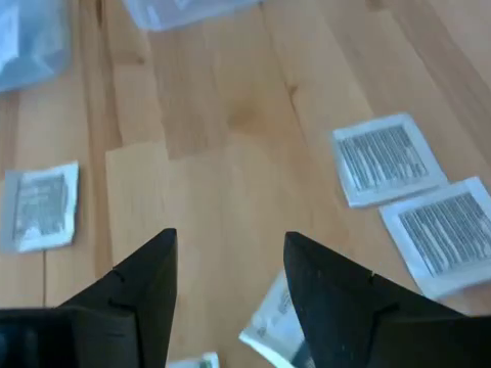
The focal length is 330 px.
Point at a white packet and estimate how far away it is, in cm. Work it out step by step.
Position in the image: (461, 245)
Endpoints: (441, 190), (472, 284)
Size in the image = √((472 - 441)² + (284 - 190)²) = 99 px
True size ≈ 5.0 cm
Depth = focal length · true size / size in the image = 330 · 5.0 / 99 = 16.7 cm
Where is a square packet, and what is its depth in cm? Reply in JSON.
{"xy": [39, 202], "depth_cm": 22.1}
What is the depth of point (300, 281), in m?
0.09
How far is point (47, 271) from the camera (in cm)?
20.2
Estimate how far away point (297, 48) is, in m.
0.24
